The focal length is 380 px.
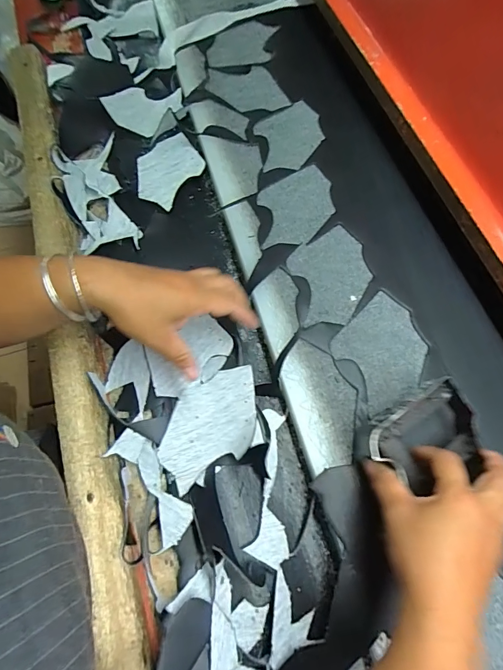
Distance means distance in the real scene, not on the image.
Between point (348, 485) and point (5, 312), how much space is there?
13.76 inches

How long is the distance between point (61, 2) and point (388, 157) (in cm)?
60.6

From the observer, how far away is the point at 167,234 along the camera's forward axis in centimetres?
52.0

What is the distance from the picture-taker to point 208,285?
36.7 cm

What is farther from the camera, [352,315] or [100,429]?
[352,315]

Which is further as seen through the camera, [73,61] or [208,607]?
[73,61]

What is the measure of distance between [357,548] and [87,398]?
29.8 cm

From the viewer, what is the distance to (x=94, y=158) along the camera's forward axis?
536 mm

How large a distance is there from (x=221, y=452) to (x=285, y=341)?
0.446 feet

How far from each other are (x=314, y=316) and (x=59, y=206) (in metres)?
0.343

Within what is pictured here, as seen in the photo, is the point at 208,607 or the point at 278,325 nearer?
the point at 208,607

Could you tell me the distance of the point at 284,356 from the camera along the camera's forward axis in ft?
1.386

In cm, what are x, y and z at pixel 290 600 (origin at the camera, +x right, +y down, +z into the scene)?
(3.7, 24.8, 36.8)

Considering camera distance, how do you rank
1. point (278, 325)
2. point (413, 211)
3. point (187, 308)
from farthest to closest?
point (413, 211)
point (278, 325)
point (187, 308)

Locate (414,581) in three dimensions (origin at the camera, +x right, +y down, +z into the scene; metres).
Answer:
(0.111, 0.167, 0.263)

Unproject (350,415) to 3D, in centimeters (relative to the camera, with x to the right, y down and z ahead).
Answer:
(10.5, 8.4, 40.2)

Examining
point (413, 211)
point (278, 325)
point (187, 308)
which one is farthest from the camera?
point (413, 211)

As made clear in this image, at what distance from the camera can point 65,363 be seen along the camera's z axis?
403mm

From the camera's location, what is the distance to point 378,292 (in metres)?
0.450

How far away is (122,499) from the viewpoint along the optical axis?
37.7cm

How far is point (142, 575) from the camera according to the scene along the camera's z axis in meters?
0.373

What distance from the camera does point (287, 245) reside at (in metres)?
0.475

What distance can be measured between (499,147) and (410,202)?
0.476 ft
